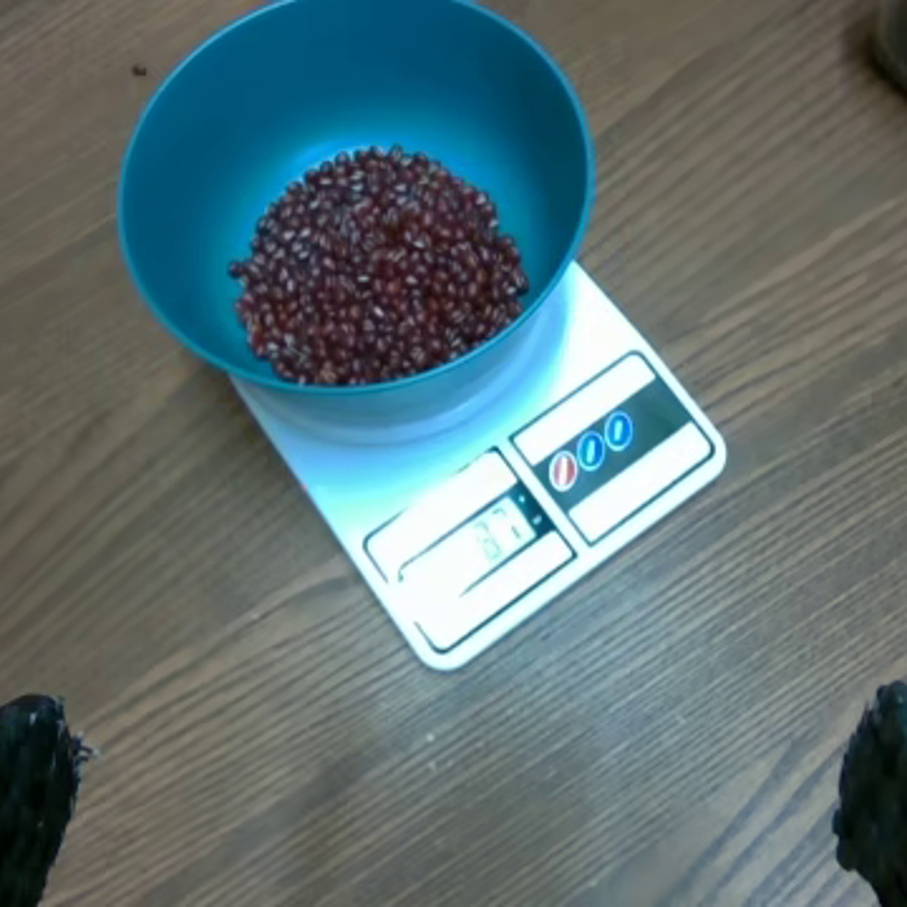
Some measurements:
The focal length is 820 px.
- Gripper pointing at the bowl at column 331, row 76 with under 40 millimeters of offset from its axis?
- Nope
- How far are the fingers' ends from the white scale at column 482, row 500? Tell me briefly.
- Approximately 237 millimeters.
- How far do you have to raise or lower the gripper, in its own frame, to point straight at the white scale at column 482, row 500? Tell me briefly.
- Go 90 millimeters down.
